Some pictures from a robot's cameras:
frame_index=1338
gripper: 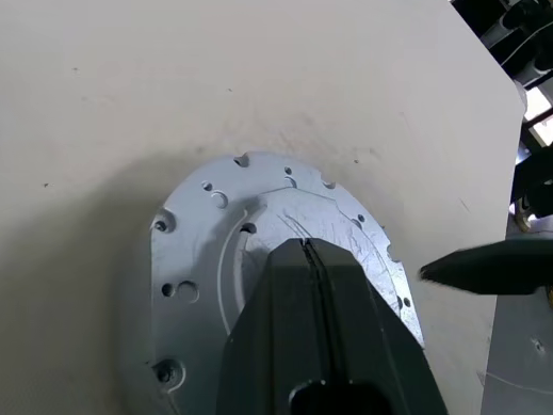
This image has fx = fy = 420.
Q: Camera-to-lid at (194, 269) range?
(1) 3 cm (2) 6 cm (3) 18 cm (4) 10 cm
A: 4
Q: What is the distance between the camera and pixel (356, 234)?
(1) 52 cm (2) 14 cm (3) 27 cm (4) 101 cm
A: 2
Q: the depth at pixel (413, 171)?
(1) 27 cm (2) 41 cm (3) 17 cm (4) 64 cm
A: 1
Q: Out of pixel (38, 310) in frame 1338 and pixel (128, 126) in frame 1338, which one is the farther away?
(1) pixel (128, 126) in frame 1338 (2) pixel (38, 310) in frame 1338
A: 1
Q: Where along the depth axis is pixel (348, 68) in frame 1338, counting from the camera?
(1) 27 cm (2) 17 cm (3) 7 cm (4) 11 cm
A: 1
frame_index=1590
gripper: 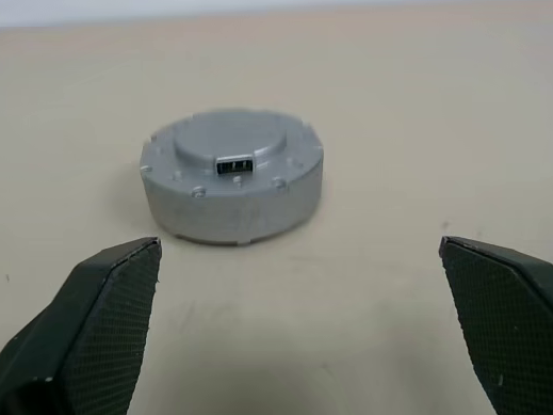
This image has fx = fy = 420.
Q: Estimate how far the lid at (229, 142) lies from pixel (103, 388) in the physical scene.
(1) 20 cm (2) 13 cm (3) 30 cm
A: 2
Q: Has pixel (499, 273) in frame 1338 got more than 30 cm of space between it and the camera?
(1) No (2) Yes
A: 1
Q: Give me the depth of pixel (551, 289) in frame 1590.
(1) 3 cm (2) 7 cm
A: 2
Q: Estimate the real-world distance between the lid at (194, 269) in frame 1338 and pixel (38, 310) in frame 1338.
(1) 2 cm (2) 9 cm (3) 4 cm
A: 3
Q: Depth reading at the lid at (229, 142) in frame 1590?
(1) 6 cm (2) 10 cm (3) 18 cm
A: 3
